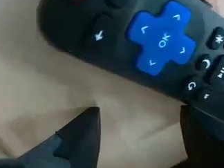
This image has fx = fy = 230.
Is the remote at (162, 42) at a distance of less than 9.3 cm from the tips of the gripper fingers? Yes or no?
Yes

